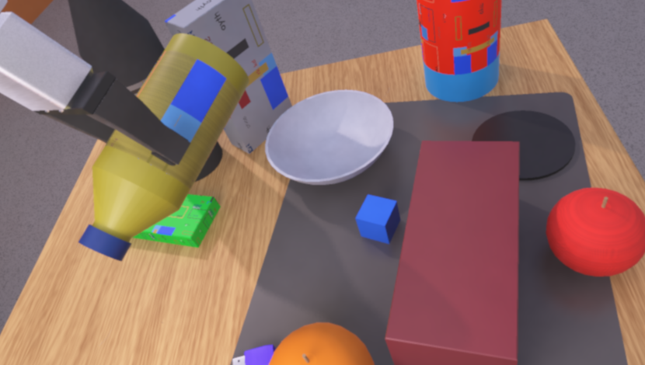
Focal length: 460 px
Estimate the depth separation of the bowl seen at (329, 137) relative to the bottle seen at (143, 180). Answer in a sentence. Seen from the camera, the bowl seen at (329, 137) lies further off than the bottle seen at (143, 180) by about 27.0 centimetres.
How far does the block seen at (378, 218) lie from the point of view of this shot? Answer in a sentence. The block seen at (378, 218) lies at roughly 43.0 centimetres from the camera.
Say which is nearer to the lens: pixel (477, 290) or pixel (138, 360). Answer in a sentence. Of pixel (477, 290) and pixel (138, 360), the lower depth value goes to pixel (477, 290).
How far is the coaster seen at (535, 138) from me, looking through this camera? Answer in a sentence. The estimated depth of the coaster seen at (535, 138) from the camera is 48.1 centimetres.
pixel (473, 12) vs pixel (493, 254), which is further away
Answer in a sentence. Of pixel (473, 12) and pixel (493, 254), the camera is farther from pixel (473, 12).
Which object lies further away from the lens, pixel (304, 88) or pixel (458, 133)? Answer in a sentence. Between pixel (304, 88) and pixel (458, 133), the object deeper in the scene is pixel (304, 88).
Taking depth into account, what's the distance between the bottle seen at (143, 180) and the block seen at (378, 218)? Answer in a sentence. The distance from the bottle seen at (143, 180) to the block seen at (378, 218) is 21.9 centimetres.
